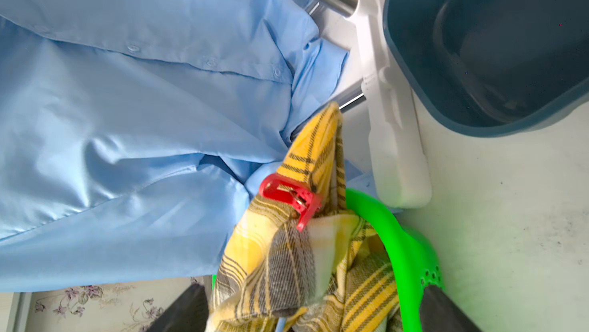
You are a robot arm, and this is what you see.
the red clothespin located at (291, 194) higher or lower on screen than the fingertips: higher
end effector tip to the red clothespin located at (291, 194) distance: 3.3 inches
